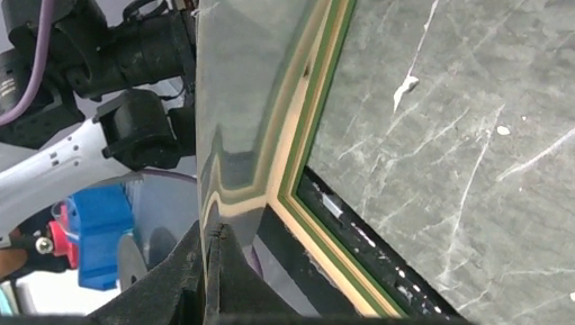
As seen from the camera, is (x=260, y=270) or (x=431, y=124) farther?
(x=260, y=270)

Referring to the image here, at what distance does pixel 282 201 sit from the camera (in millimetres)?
511

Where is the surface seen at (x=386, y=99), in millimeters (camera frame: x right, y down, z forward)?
(77, -50, 401)

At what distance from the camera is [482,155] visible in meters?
0.340

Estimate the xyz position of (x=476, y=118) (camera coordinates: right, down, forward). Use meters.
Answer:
(0.124, -0.029, 0.340)

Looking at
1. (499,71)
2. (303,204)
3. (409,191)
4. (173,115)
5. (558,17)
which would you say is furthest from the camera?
(173,115)

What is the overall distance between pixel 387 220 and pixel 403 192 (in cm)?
3.2

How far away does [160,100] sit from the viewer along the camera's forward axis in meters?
0.561

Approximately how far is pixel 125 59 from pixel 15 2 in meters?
0.092

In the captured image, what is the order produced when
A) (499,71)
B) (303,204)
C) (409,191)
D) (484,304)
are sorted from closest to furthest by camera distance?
(499,71), (484,304), (409,191), (303,204)

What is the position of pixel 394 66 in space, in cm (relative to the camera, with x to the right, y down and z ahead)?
(8.1, -7.4, 39.0)

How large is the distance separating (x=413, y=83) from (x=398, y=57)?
0.97 inches

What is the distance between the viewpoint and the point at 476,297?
0.358 m

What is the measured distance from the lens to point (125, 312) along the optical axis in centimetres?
7.4

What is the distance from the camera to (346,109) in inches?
17.34

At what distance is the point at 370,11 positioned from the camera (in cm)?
40.2

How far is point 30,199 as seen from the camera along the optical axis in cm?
52.8

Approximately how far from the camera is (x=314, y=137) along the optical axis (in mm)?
481

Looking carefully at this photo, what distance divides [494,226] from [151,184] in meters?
0.678

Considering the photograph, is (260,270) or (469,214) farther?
(260,270)

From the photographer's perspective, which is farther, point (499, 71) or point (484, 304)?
point (484, 304)

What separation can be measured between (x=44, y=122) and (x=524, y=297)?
389 millimetres

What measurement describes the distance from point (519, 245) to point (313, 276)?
223mm
